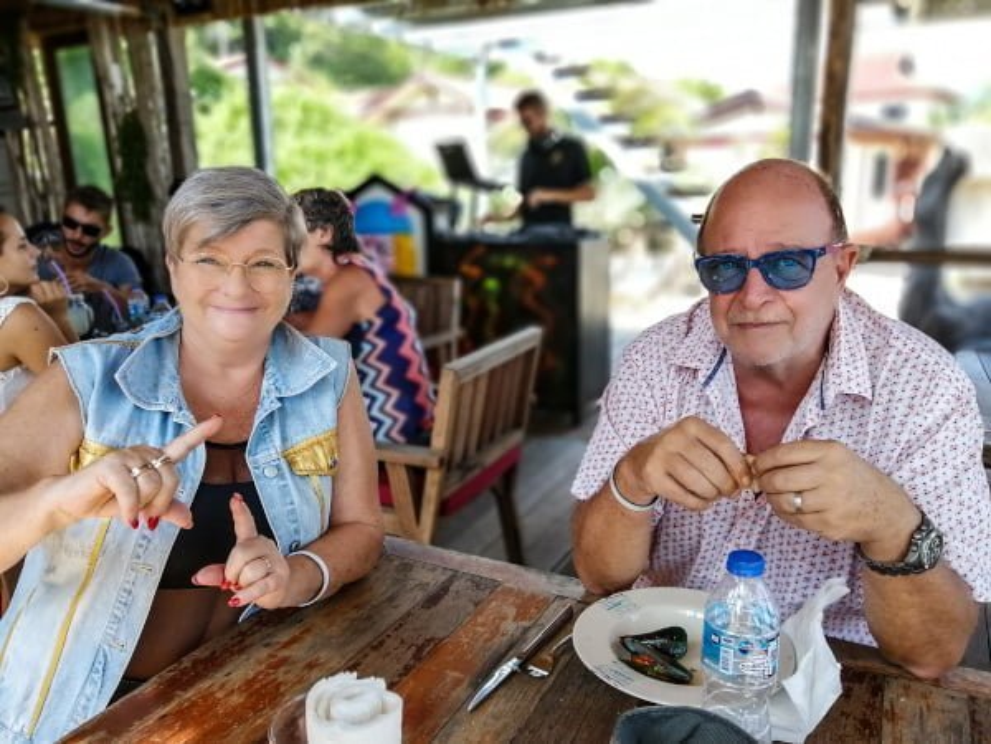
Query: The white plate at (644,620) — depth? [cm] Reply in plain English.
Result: Relative to the camera, the white plate at (644,620) sits at a depth of 124.9 cm.
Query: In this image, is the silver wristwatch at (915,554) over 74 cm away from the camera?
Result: Yes
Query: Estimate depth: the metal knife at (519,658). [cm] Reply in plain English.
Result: The range from the camera to the metal knife at (519,658) is 118.4 cm.
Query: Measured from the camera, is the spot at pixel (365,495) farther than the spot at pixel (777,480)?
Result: Yes
